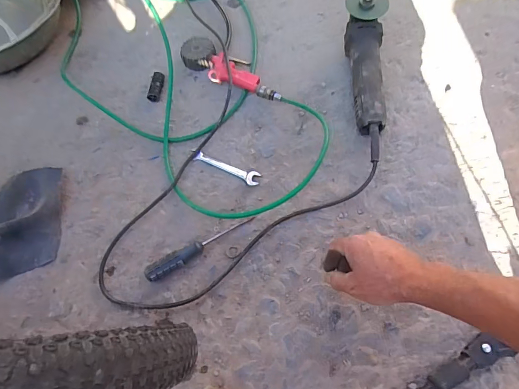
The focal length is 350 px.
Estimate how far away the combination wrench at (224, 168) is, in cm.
62.0
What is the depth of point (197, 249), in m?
0.538
